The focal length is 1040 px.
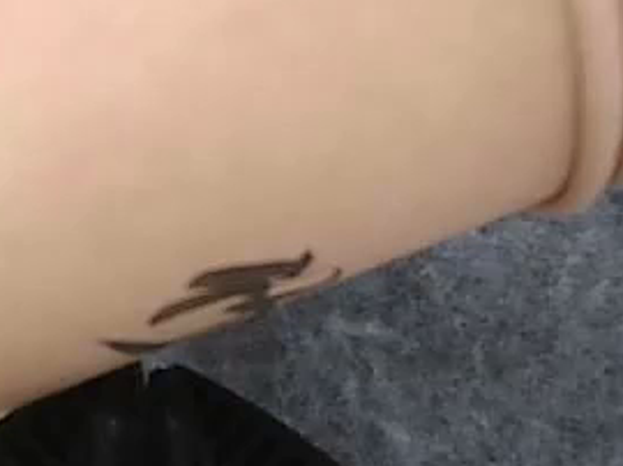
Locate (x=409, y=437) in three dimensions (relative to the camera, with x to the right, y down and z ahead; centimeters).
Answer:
(1.3, 2.7, 13.7)

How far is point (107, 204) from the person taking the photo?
7.6 centimetres

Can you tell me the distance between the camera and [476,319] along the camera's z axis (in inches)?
5.44

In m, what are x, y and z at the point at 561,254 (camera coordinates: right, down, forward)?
(0.032, 0.003, 0.139)

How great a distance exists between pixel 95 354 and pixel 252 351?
51 mm

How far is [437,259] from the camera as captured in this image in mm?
139

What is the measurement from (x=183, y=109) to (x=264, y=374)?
0.072 m

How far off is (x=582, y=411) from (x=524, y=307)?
0.015 metres

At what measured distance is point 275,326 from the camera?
0.139 meters

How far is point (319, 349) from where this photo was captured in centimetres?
13.8

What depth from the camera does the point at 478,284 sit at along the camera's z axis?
13.9 cm

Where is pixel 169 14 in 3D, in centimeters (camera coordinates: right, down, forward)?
(-0.9, -1.5, 6.9)

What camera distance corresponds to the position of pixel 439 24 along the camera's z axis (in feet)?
0.235

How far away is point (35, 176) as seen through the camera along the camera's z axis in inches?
2.87

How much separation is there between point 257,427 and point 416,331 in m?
0.033

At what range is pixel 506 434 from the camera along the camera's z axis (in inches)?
5.37
